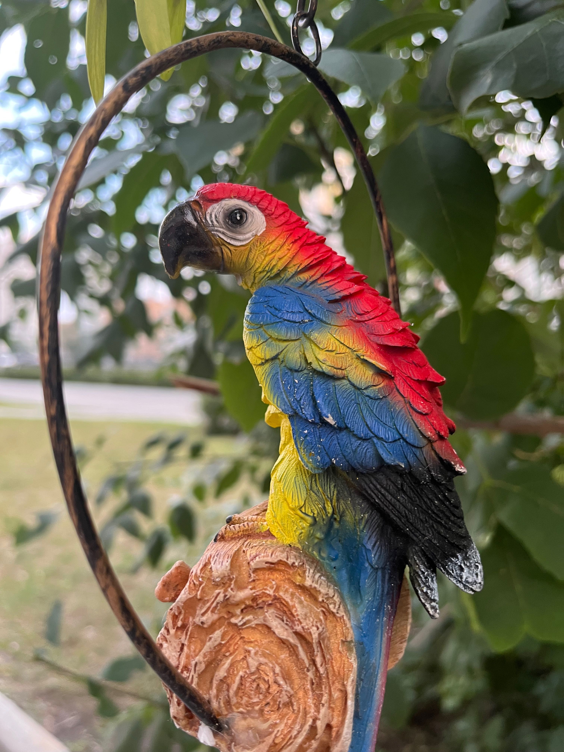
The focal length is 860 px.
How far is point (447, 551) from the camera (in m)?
0.266
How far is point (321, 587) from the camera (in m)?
0.268
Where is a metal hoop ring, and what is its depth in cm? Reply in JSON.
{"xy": [50, 316], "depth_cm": 21.6}
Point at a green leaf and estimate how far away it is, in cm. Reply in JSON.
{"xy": [443, 207], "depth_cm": 33.3}
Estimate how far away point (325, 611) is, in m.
0.267
